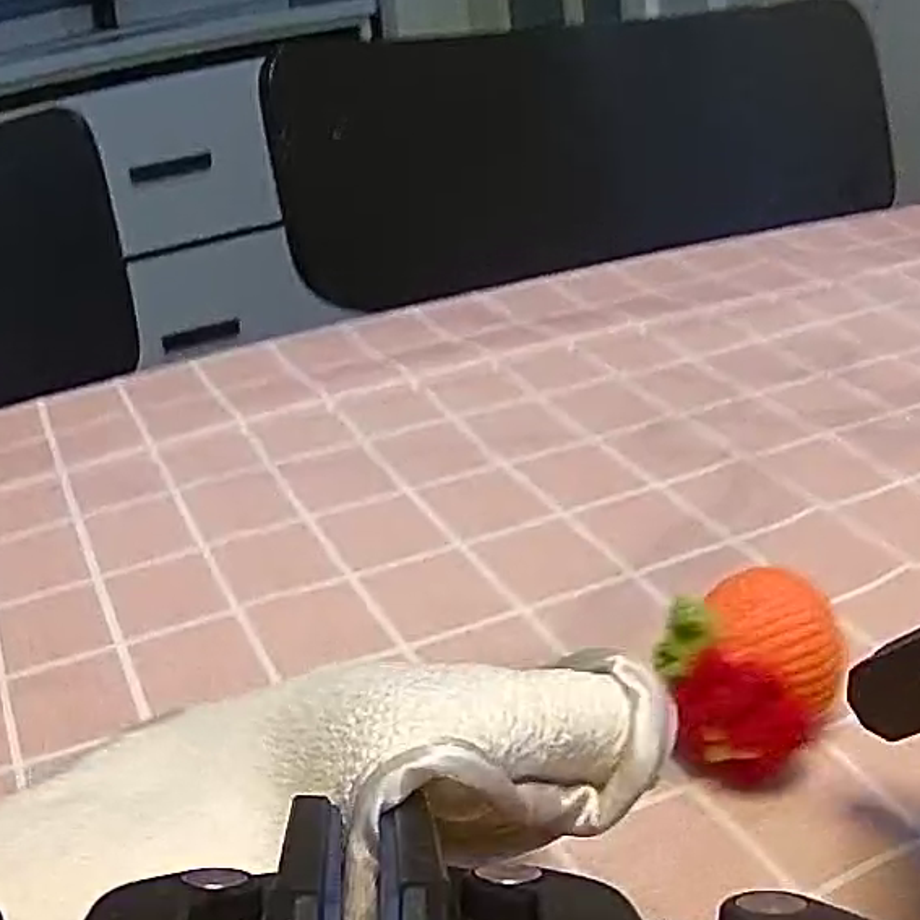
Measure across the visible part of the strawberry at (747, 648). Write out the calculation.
Physical span: about 5.3 cm
Endpoints: (729, 575), (781, 780)
Span in the image = sqrt((781 - 729)^2 + (780 - 575)^2) = 211 px
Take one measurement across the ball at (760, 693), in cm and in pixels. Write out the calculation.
Physical span: about 5.3 cm
Endpoints: (731, 574), (781, 779)
Span in the image = sqrt((781 - 731)^2 + (779 - 574)^2) = 211 px
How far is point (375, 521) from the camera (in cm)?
42.5
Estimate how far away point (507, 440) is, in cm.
46.6
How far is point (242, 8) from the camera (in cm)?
221.2
